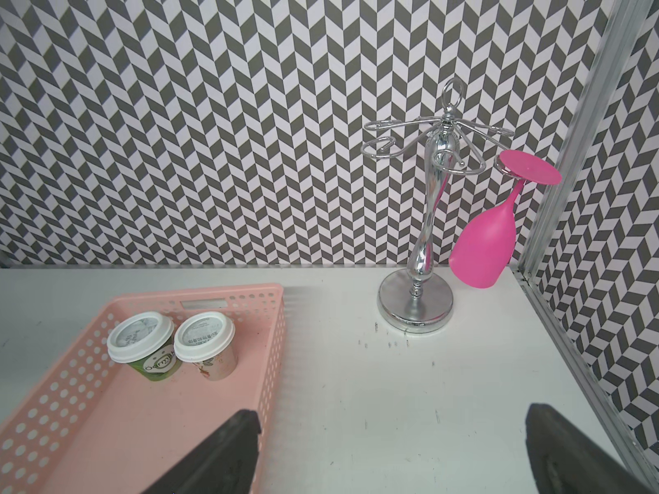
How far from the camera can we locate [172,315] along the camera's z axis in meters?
0.485

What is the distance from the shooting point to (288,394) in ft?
1.326

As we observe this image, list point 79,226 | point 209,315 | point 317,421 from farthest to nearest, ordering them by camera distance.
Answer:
point 79,226
point 209,315
point 317,421

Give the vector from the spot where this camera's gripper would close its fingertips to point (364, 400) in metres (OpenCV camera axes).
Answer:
(0.032, 0.151, 0.295)

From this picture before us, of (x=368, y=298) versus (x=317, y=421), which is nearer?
(x=317, y=421)

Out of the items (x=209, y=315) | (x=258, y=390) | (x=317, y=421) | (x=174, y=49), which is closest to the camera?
(x=258, y=390)

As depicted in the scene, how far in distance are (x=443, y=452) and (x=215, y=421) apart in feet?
0.979

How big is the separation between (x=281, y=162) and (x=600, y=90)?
54.5 cm

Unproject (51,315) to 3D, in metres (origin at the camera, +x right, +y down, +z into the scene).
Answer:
(-0.484, 0.116, 0.572)

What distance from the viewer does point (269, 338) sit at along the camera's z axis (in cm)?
38.5

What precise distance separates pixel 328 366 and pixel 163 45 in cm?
50.9

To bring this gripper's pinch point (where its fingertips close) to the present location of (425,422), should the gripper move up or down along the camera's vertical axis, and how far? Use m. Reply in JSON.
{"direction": "down", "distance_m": 0.169}

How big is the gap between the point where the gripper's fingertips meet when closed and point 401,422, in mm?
325

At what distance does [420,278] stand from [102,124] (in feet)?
1.948

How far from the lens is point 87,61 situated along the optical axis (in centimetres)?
48.9

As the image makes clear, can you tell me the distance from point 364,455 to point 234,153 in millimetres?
492

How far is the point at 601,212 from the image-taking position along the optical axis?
41.0 cm

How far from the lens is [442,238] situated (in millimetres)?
569

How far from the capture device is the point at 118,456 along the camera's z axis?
367 millimetres

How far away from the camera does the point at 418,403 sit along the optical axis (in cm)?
37.3

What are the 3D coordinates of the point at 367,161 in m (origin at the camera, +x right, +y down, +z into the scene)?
(0.074, -0.147, 0.509)

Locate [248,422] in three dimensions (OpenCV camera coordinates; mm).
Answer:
(-25, 52, 91)

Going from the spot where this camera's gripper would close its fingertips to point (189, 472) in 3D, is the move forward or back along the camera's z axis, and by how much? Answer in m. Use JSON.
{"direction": "back", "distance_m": 0.023}

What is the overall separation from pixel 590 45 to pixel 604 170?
182 mm

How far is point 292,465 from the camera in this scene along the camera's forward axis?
335 millimetres

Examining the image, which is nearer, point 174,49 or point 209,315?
point 209,315

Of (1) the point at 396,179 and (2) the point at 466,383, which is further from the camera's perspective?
(1) the point at 396,179
